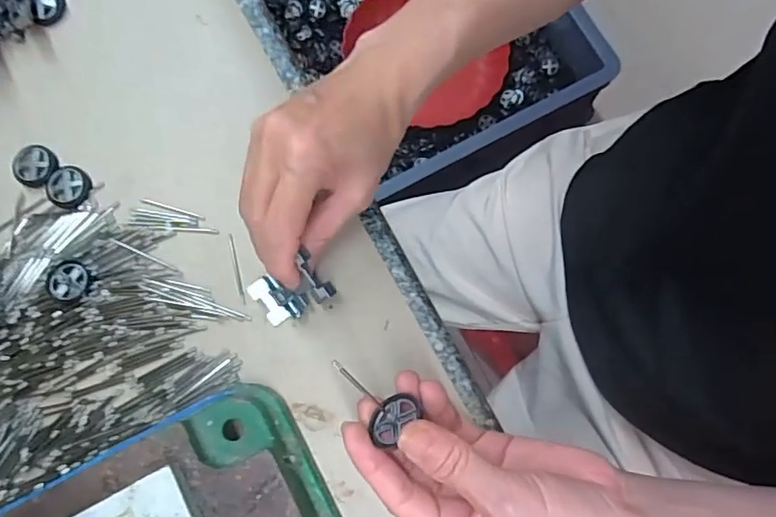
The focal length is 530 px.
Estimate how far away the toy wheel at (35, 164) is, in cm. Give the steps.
Edges: (47, 148), (21, 185)
Real size ≈ 3.0 cm
Size in the image = √((47 − 21)² + (185 − 148)²) = 45 px
Distance = focal length × real size / size in the image = 530 × 3.0 / 45 = 35.3 cm
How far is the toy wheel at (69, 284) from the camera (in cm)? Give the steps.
Edges: (45, 282), (93, 282)
Real size ≈ 2.9 cm
Size in the image = 93 − 45 = 48 px
Distance = focal length × real size / size in the image = 530 × 2.9 / 48 = 32.0 cm
